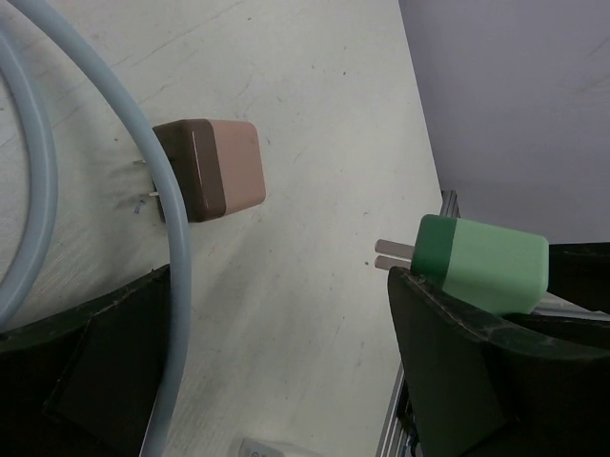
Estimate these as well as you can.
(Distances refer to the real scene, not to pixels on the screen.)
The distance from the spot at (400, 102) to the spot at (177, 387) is 39 cm.
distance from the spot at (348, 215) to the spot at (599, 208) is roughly 49 cm
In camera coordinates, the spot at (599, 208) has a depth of 56 cm.
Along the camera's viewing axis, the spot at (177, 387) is 13 cm out.
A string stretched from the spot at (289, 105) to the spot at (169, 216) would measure 14 cm.
